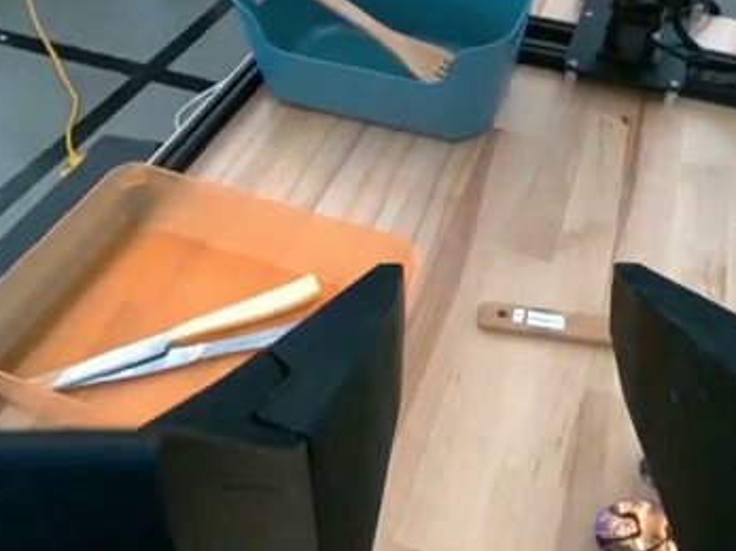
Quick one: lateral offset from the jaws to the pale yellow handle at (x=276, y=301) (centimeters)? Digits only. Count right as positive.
-13.9
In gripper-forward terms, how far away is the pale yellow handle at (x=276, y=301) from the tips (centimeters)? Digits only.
35.0
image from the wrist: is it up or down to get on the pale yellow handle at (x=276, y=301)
down
